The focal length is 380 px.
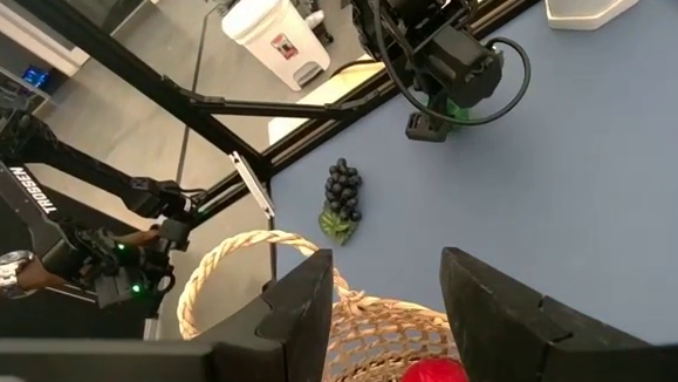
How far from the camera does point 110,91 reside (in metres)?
5.296

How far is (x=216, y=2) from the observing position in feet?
8.556

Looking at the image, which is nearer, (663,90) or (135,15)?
(663,90)

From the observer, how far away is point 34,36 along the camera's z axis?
16.333ft

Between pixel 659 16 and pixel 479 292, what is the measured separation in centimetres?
64.2

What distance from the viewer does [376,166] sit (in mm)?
670

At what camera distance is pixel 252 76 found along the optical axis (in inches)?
122.00

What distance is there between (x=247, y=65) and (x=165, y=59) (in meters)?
2.080

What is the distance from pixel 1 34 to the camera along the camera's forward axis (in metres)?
4.890

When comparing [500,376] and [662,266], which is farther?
[662,266]

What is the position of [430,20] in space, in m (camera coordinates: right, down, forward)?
(0.099, -0.184, 0.409)

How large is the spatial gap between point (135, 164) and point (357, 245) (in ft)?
11.944

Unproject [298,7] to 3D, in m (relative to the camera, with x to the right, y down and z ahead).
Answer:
(-0.295, -1.331, 2.770)

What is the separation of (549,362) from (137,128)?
4.710 meters

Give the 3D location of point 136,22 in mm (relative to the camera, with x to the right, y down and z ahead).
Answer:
(-2862, -2376, 5423)

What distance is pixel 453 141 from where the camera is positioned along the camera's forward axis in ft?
1.974

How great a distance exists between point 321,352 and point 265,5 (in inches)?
97.81

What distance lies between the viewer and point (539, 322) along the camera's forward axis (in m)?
0.061

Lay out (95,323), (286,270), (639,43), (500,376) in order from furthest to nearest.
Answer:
(95,323), (286,270), (639,43), (500,376)

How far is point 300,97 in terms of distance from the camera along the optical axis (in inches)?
100.45

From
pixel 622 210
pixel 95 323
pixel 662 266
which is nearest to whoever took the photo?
pixel 662 266

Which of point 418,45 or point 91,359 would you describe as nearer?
point 91,359

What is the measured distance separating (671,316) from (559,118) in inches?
10.92
